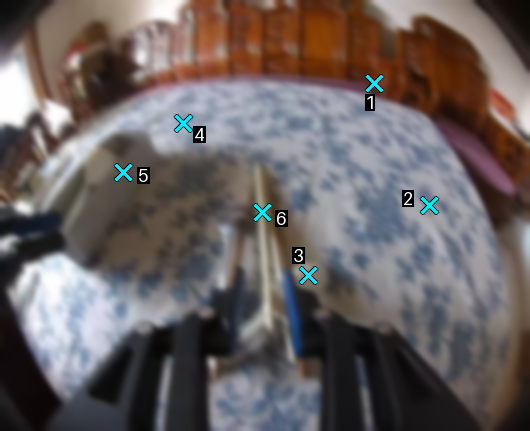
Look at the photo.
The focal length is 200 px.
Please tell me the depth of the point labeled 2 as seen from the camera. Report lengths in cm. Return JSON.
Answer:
{"value_cm": 19.7}
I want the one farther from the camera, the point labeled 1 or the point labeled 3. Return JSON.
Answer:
{"value": "point labeled 1"}
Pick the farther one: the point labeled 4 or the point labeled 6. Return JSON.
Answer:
{"value": "point labeled 4"}
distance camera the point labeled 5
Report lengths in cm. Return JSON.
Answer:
{"value_cm": 21.0}
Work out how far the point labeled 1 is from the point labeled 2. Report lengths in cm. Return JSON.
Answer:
{"value_cm": 100.0}
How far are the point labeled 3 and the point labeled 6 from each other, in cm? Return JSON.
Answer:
{"value_cm": 7.5}
